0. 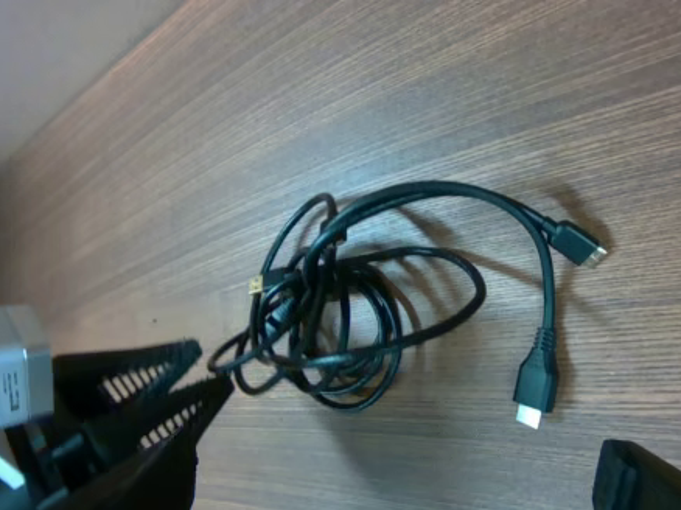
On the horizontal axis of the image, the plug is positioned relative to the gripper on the right.
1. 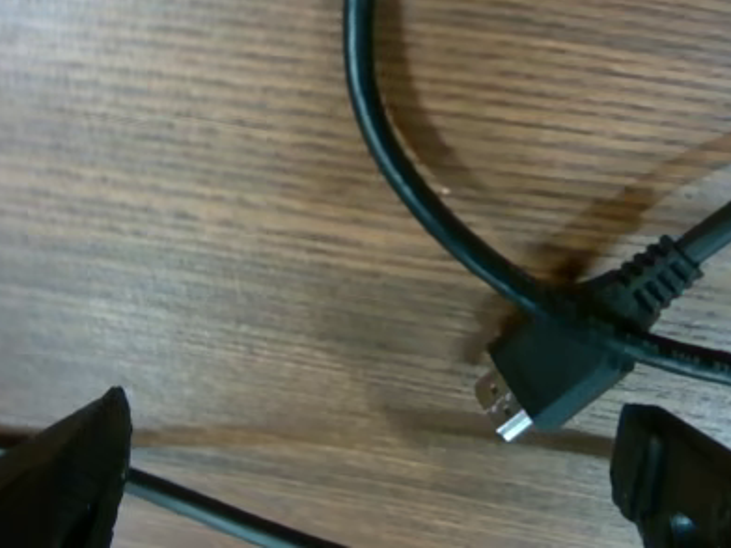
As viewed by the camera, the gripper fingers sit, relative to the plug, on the left.
